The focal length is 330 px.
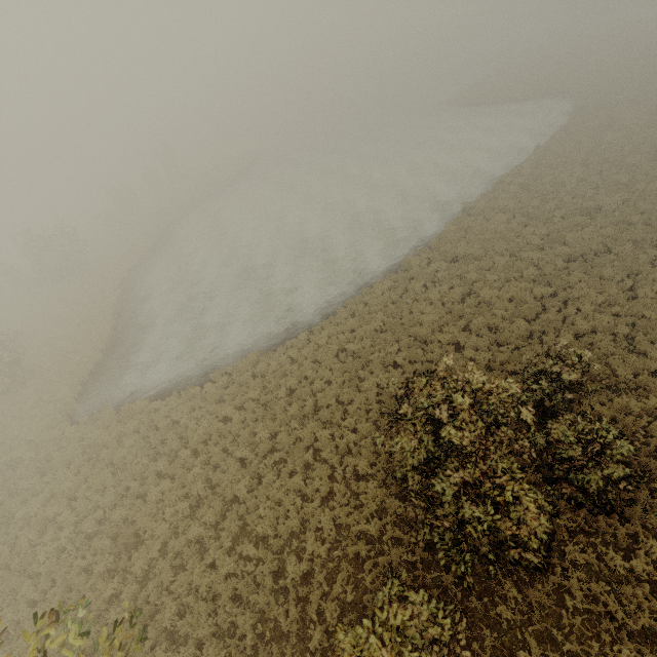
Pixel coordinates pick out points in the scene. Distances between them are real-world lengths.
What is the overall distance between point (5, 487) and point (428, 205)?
30432 mm

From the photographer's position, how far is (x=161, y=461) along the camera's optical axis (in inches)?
535

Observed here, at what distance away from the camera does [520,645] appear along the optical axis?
23.9 feet

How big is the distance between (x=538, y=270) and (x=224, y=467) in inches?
666

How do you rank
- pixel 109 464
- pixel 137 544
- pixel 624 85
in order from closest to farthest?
pixel 137 544
pixel 109 464
pixel 624 85

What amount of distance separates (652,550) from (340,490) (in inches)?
317

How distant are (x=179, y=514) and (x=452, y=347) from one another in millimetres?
12241

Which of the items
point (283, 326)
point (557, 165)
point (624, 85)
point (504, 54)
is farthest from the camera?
point (504, 54)

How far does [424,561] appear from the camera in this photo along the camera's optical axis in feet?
29.9

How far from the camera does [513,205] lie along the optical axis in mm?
20969

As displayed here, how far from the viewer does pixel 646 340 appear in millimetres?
11953

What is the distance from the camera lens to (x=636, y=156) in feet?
71.2

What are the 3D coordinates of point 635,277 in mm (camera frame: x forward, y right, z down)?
(14016, 13118, -2168)

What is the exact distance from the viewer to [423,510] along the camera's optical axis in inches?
396

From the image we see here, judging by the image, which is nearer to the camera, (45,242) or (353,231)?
(353,231)

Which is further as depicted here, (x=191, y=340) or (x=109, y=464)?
(x=191, y=340)

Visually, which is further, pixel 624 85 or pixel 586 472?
pixel 624 85
